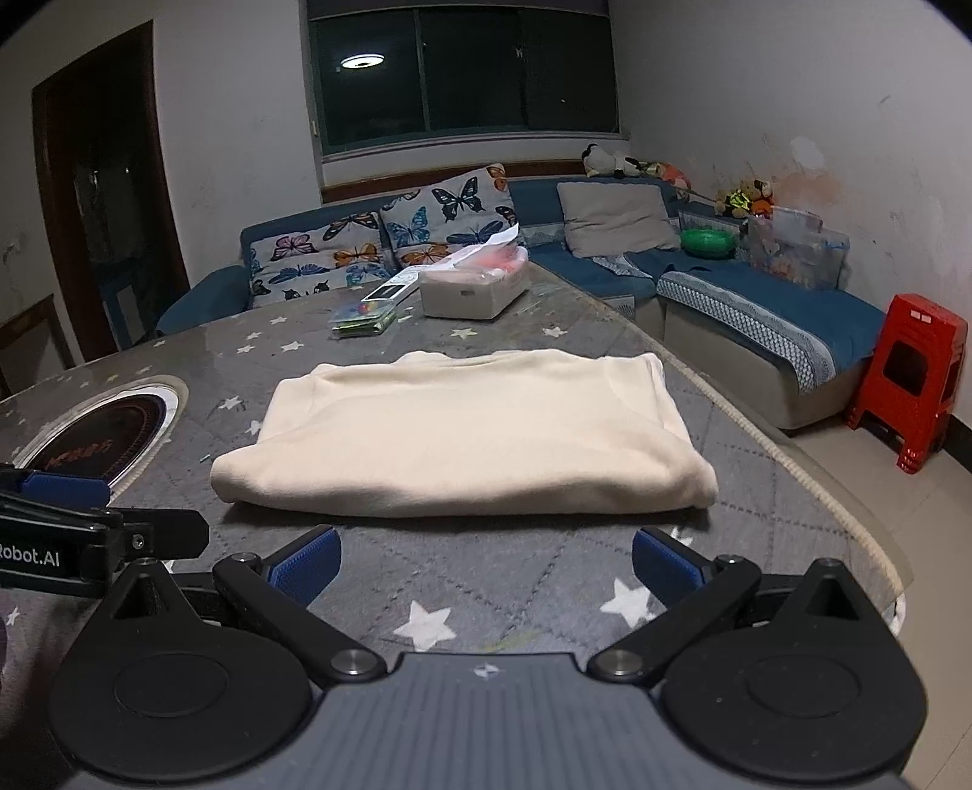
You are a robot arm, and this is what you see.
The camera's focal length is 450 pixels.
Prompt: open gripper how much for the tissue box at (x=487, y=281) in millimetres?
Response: around 68 mm

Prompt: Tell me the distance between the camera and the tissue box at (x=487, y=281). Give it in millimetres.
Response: around 447 mm

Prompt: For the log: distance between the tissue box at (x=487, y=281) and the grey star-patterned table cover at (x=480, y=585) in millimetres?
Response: around 331 mm

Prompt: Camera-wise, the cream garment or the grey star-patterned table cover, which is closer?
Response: the grey star-patterned table cover

